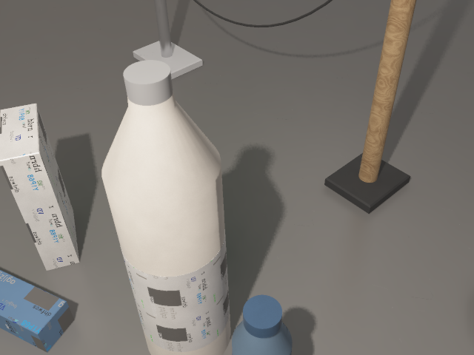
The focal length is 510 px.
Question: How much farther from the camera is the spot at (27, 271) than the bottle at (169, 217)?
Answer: 24.4 cm

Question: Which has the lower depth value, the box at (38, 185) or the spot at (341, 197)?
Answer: The box at (38, 185)

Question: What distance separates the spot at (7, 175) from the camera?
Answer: 49.9 cm

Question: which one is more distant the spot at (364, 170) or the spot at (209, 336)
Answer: The spot at (364, 170)

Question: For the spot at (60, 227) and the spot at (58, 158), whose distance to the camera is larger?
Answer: The spot at (58, 158)

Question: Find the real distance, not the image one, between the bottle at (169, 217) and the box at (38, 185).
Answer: 22.5 cm

